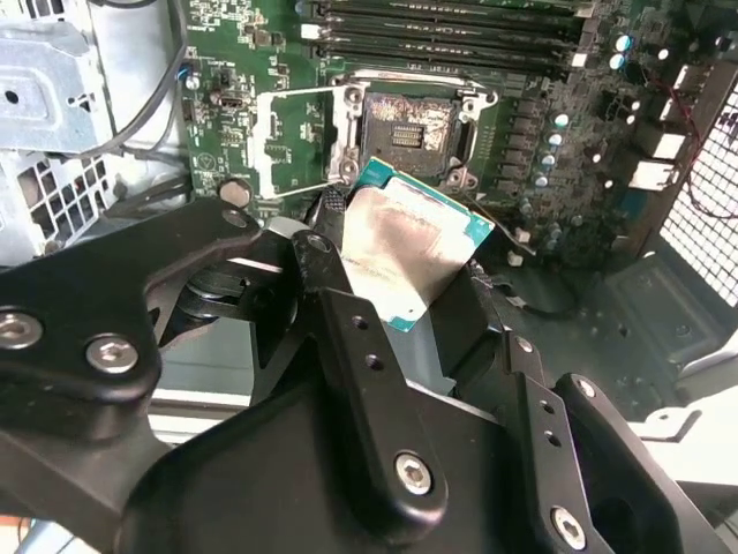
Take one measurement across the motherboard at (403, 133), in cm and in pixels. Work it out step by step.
True size ~ 30.4 cm
Edge pixels: (188, 133), (687, 133)
Size in pixels = 687 - 188 = 499 px
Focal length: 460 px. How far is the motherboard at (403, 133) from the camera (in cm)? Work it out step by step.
Depth = focal length * true size / size in pixels = 460 * 30.4 / 499 = 28.0 cm
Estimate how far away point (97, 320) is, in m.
0.063
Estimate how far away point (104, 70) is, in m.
0.286
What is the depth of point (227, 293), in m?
0.103
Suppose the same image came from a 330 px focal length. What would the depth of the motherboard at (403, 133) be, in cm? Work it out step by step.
Depth = focal length * true size / size in pixels = 330 * 30.4 / 499 = 20.1 cm
